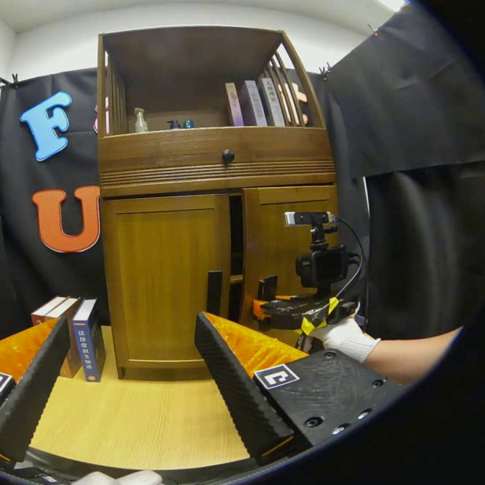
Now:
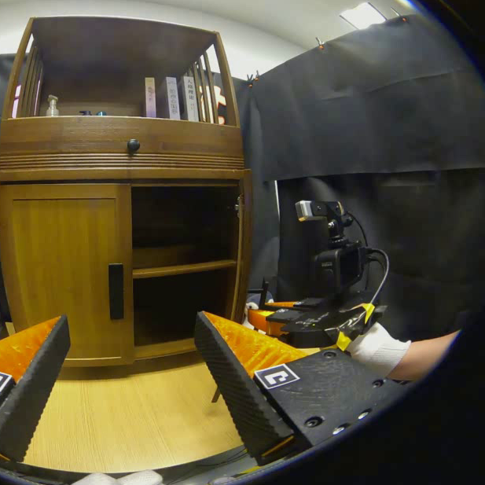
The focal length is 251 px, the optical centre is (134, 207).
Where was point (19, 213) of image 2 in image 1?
[123, 226]
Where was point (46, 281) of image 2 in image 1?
[149, 288]
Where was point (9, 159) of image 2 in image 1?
[111, 175]
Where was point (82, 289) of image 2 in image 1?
[183, 295]
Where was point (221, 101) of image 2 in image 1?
[301, 98]
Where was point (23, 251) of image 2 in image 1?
[127, 260]
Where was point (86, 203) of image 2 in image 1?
[187, 214]
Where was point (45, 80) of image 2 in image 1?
[128, 93]
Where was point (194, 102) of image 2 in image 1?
[277, 104]
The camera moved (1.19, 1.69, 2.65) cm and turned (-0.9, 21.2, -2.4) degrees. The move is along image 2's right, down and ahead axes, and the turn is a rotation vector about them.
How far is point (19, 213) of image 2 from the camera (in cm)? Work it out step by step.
In image 1: (123, 226)
Lens distortion: too large to triangulate
Estimated depth ≈ 44.6 cm
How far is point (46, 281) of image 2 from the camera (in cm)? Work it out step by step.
In image 1: (149, 288)
Lens distortion: too large to triangulate
Estimated depth ≈ 46.4 cm
